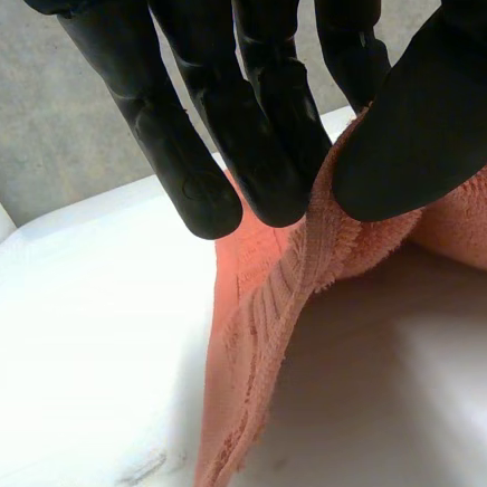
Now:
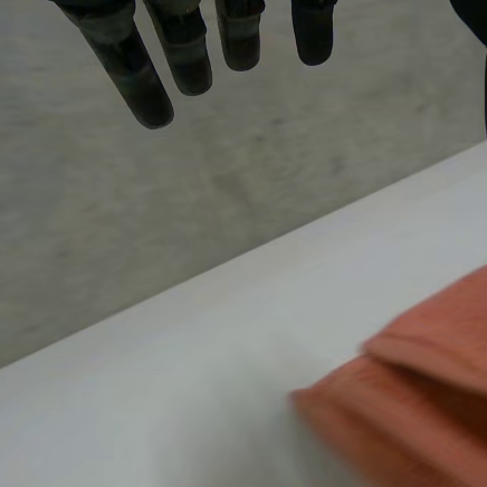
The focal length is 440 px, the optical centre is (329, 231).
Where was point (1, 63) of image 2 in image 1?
out of view
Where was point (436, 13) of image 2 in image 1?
out of view
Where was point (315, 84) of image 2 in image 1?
out of view
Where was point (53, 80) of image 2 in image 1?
out of view
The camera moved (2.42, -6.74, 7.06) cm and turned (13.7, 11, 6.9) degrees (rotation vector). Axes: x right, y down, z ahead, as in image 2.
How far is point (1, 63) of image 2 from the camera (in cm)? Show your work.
Match in image 1: out of view, so can't triangulate
Depth by eye ≈ 51.1 cm
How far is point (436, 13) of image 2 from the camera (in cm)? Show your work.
Match in image 1: out of view, so can't triangulate
Depth by eye ≈ 79.7 cm
